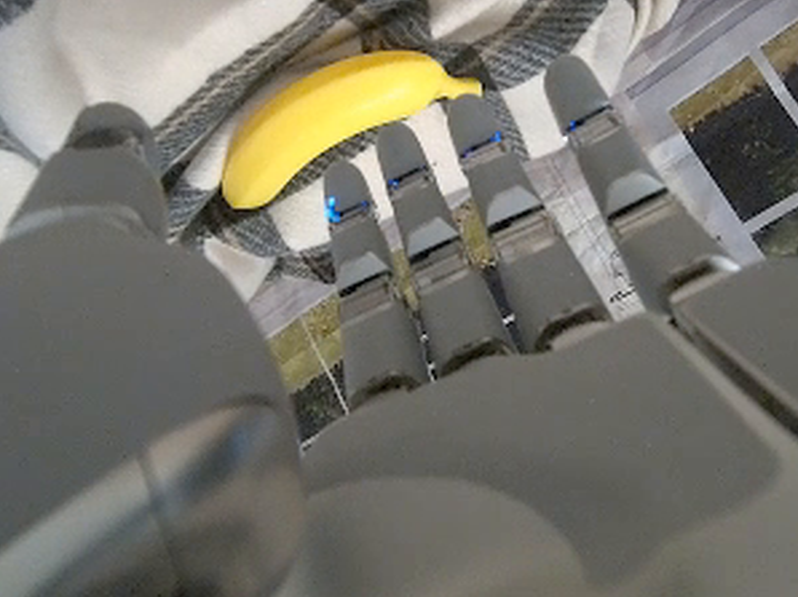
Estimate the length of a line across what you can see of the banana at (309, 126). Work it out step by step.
True size: about 13.2 cm
Endpoints: (223, 171), (435, 62)
Size in pixels = sqrt((435 - 223)^2 + (171 - 62)^2) = 238 px
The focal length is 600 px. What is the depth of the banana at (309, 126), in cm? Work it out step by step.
Depth = focal length * true size / size in pixels = 600 * 13.2 / 238 = 33.3 cm
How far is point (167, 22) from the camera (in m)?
0.239
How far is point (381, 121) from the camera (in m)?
0.323
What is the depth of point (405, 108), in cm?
32.1
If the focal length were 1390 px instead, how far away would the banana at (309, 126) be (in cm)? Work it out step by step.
Depth = focal length * true size / size in pixels = 1390 * 13.2 / 238 = 77.1 cm
